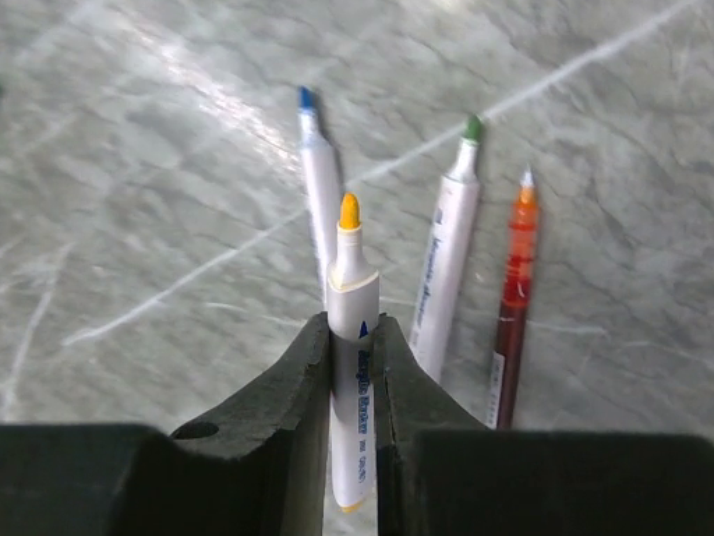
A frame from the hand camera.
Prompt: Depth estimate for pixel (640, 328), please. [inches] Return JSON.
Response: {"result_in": 7.2}

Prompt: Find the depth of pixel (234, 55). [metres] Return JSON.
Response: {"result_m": 0.193}

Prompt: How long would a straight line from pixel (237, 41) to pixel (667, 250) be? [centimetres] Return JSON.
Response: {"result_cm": 16.1}

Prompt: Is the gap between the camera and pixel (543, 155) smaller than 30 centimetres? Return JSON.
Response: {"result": true}

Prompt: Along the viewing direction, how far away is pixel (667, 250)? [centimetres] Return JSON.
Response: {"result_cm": 17.3}

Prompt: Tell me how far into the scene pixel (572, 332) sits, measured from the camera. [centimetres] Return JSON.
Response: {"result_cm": 18.8}

